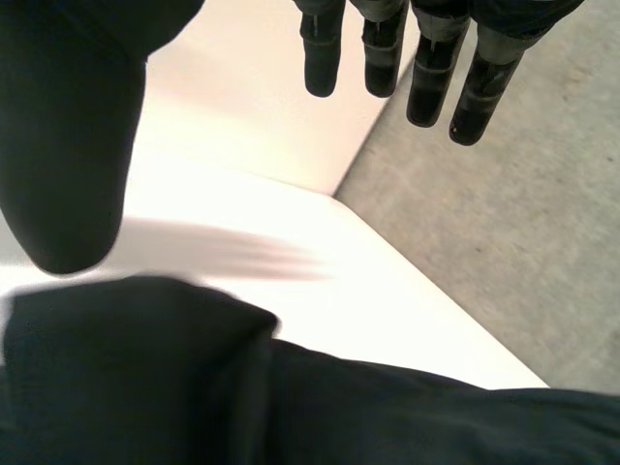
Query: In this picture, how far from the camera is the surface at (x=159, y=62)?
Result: 0.560 m
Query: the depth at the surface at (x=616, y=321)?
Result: 0.520 m
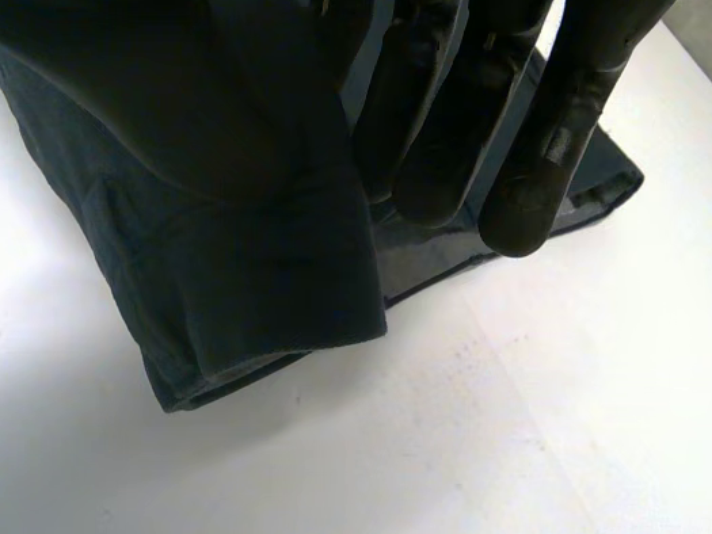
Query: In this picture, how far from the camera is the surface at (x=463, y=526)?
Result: 0.205 m
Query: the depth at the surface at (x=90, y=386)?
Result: 0.168 m
